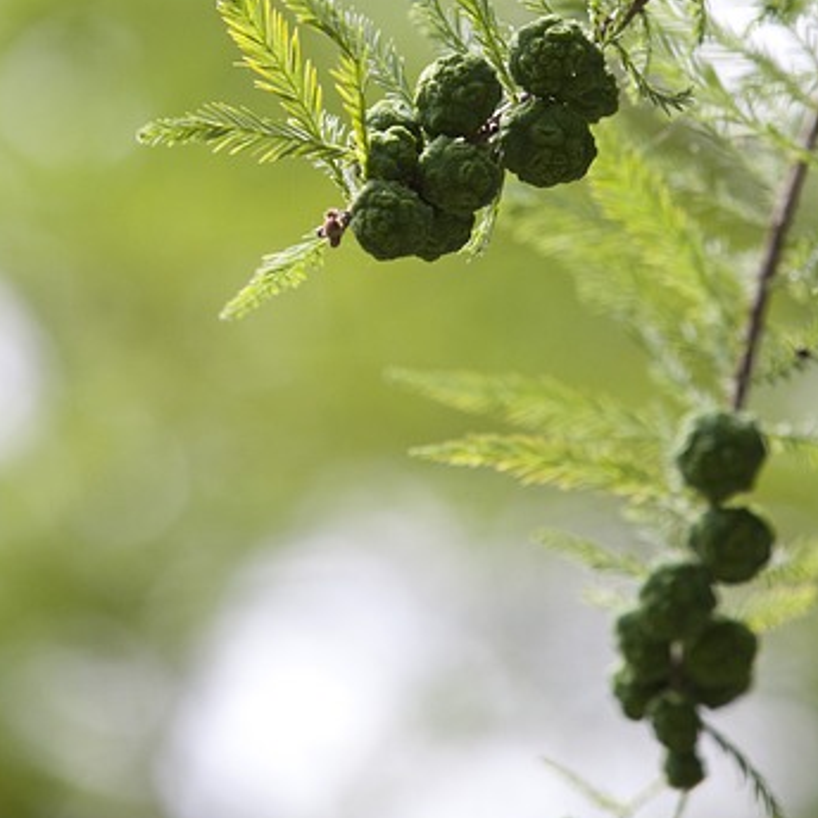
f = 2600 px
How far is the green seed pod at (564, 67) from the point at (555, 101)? around 0.8 cm
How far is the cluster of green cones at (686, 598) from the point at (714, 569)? around 1.2 cm
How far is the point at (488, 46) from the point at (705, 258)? around 15.2 cm
